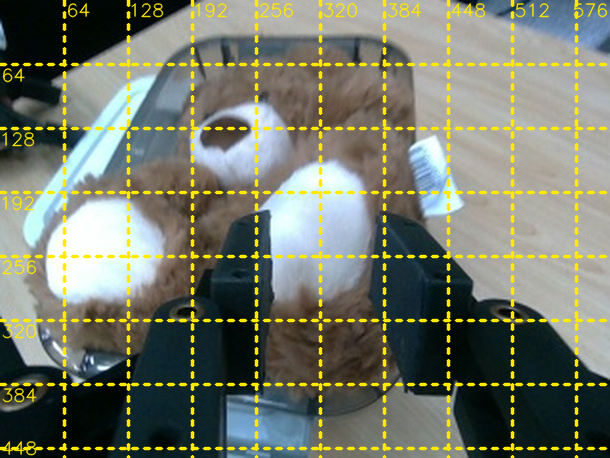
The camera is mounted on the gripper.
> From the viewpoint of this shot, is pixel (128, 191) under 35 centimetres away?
yep
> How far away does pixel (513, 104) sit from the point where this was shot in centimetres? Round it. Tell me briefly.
Approximately 42 centimetres.
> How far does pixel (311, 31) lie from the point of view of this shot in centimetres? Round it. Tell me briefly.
Somewhere near 52 centimetres.
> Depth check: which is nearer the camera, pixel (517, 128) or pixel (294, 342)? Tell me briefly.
Looks like pixel (294, 342).
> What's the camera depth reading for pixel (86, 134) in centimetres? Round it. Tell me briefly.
42 centimetres or so.
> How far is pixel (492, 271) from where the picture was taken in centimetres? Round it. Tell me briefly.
It's roughly 32 centimetres from the lens.
